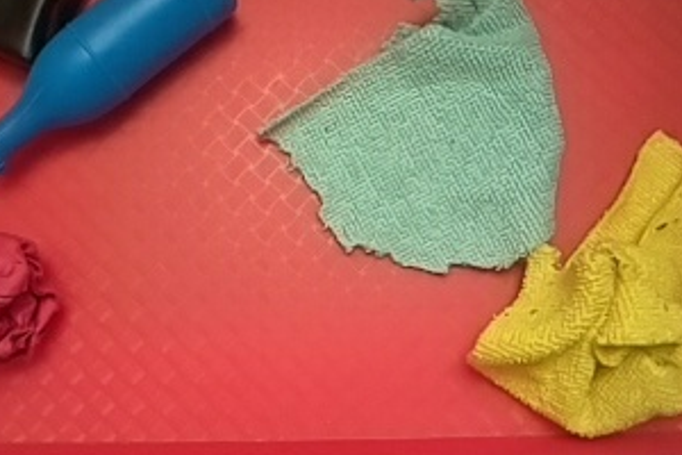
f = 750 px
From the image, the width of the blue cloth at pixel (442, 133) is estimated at 10.1 cm.
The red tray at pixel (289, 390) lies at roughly 27.6 cm from the camera.
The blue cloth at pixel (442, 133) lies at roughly 27.1 cm from the camera.
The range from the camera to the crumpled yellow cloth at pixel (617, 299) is 24.4 cm.
